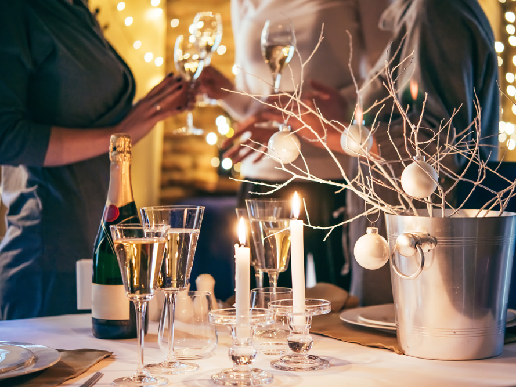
> will need to grip the silver ice bucket, how wide is it
Report lengths in centimeters. Return JSON.
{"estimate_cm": 19.0}
> Which is farther away in this picture, the white plate @ 388,317 or the silver ice bucket? Return JSON.
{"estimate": "white plate"}
> What's the real length of the champagne bottle @ 105,257, longest dimension? Report lengths in centimeters. Return JSON.
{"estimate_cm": 31.0}
> If I'm looking through this camera, how far away is the champagne bottle @ 105,257? Report lengths in centimeters. Return JSON.
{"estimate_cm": 136.7}
> The wine glass @ 175,268 length? Report lengths in centimeters. Return JSON.
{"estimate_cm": 22.5}
> what length is the clear glass candlestick @ 300,335
Report lengths in centimeters. Return JSON.
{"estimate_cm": 9.5}
